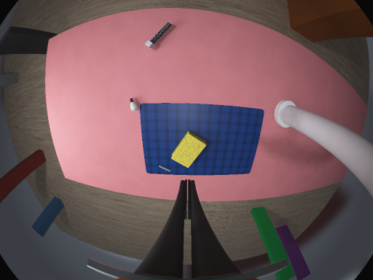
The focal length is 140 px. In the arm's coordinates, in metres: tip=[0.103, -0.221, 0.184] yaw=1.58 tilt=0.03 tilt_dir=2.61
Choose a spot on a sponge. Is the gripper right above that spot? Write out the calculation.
Sponge: at (189, 149)
Going straight down, the gripper lands at: (186, 117)
Error right in the image: about 0.006 m
Error up in the image: about -0.077 m
Image right, in the arm's axes = (cos(yaw), sin(yaw)) = (cos(1.58), sin(1.58)) = (-0.009, 1.000)
Image up, in the arm's axes = (-sin(yaw), cos(yaw)) = (-1.000, -0.009)
Move = error right * image right + error up * image up = 0.006 * (-0.009, 1.000) + (-0.077) * (-1.000, -0.009) = (0.077, 0.007) m
Goal = tip + move = (0.103, -0.221) + (0.077, 0.007) = (0.180, -0.214) m
Distance to move = sqrt(0.077^2 + 0.007^2) = 0.077 m
Lined up (within 0.02 m)? 0.077 >= 0.02, so no
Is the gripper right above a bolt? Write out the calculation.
Bolt: at (158, 36)
Going straight down, the gripper lands at: (186, 117)
Error right in the image: about -0.069 m
Error up in the image: about 0.226 m
Image right, in the arm's axes = (cos(yaw), sin(yaw)) = (cos(1.58), sin(1.58)) = (-0.009, 1.000)
Image up, in the arm's axes = (-sin(yaw), cos(yaw)) = (-1.000, -0.009)
Move = error right * image right + error up * image up = -0.069 * (-0.009, 1.000) + 0.226 * (-1.000, -0.009) = (-0.225, -0.071) m
Goal = tip + move = (0.103, -0.221) + (-0.225, -0.071) = (-0.122, -0.292) m
Distance to move = sqrt((-0.225)^2 + (-0.071)^2) = 0.236 m
Lined up (within 0.02 m)? 0.236 >= 0.02, so no
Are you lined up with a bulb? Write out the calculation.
Bulb: at (133, 105)
Going straight down, the gripper lands at: (186, 117)
Error right in the image: about -0.140 m
Error up in the image: about 0.043 m
Image right, in the arm's axes = (cos(yaw), sin(yaw)) = (cos(1.58), sin(1.58)) = (-0.009, 1.000)
Image up, in the arm's axes = (-sin(yaw), cos(yaw)) = (-1.000, -0.009)
Move = error right * image right + error up * image up = -0.140 * (-0.009, 1.000) + 0.043 * (-1.000, -0.009) = (-0.042, -0.140) m
Goal = tip + move = (0.103, -0.221) + (-0.042, -0.140) = (0.061, -0.361) m
Distance to move = sqrt((-0.042)^2 + (-0.140)^2) = 0.146 m
Lined up (within 0.02 m)? 0.146 >= 0.02, so no
